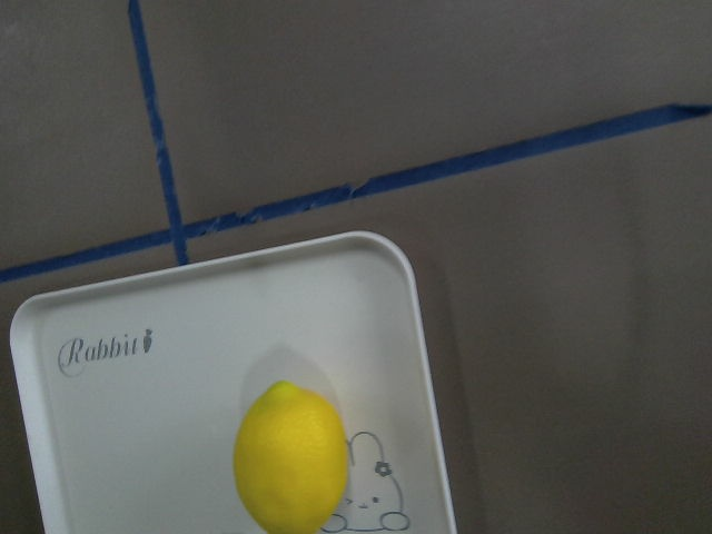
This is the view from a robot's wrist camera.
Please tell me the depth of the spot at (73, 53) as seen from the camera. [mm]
367 mm.

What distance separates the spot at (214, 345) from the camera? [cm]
34.6 cm.

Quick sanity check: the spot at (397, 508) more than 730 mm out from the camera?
No.

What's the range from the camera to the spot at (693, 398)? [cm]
27.3 cm.

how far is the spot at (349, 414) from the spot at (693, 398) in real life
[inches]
7.6 in.

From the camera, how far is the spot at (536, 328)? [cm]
29.3 cm.

